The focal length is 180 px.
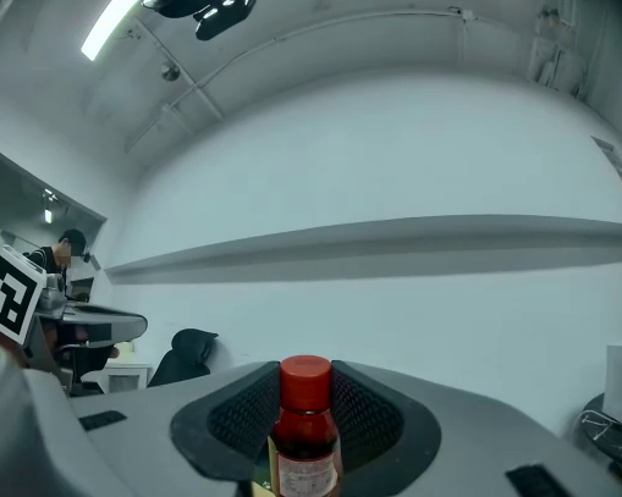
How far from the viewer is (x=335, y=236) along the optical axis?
723mm

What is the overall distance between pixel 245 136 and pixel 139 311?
1.642m

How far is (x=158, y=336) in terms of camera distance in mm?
934

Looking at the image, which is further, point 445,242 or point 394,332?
point 445,242

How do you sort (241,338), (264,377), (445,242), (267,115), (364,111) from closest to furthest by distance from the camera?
1. (264,377)
2. (445,242)
3. (241,338)
4. (364,111)
5. (267,115)

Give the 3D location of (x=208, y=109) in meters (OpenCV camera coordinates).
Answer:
(-1.086, -1.540, 1.615)

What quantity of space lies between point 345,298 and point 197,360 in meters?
0.664

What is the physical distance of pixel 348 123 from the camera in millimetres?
925

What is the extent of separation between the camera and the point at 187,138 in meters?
1.910

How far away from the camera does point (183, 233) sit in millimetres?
974

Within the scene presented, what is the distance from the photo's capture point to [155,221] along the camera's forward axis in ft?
4.032

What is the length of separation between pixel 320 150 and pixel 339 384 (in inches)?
38.23

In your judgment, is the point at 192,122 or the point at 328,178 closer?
the point at 328,178

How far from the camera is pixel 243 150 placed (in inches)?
45.35

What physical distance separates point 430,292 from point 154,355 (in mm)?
1619

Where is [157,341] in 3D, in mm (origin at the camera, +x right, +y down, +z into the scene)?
(-1045, 602, 922)

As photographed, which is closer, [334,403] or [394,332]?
[334,403]

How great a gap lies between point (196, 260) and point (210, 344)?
1.833 ft

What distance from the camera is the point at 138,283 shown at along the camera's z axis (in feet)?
4.206

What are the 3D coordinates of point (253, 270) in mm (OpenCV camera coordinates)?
(-288, 107, 892)

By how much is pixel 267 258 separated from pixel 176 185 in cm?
121.8

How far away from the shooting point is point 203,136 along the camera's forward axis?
5.624 feet

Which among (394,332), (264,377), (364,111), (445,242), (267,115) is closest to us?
(264,377)
